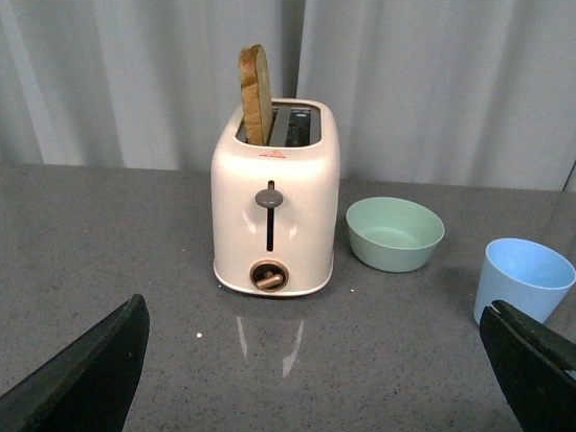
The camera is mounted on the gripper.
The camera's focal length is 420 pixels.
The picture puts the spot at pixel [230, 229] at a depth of 15.9 in.
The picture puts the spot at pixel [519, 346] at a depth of 3.4 in.
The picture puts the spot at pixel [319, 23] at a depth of 23.6 in.
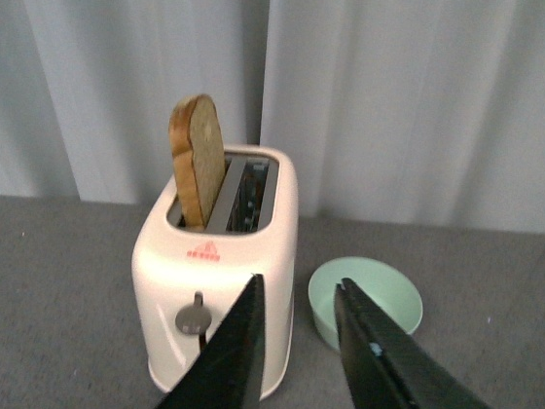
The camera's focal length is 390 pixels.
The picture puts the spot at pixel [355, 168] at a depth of 22.7 in.
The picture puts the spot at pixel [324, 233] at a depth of 23.4 in.
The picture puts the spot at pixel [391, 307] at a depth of 17.6 in.
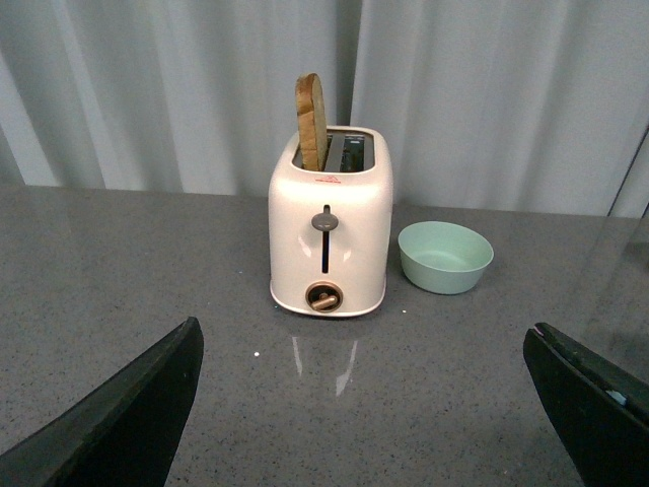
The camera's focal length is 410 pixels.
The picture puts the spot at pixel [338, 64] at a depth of 24.3 in.
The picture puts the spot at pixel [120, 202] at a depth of 28.8 in.
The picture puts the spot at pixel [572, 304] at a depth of 19.4 in.
